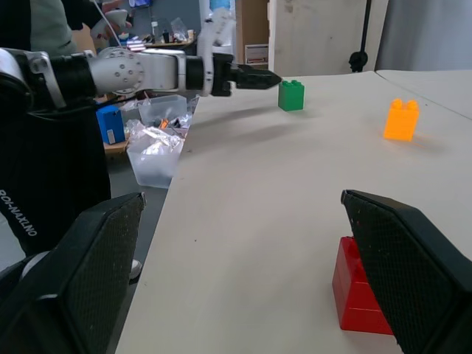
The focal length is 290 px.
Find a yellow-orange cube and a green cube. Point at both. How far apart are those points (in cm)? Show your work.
Yellow-orange cube: at (403, 116), depth ≈ 34.4 cm
Green cube: at (290, 92), depth ≈ 45.6 cm
Offset in the image plane ≈ 12.8 cm
Depth offset = 45.6 - 34.4 = 11.2 cm
Distance = sqrt(offset in the image plane^2 + depth offset^2) = sqrt(12.8^2 + 11.2^2) = 17.0 cm
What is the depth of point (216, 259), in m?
0.20
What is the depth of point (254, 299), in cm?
17.3
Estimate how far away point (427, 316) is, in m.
0.06
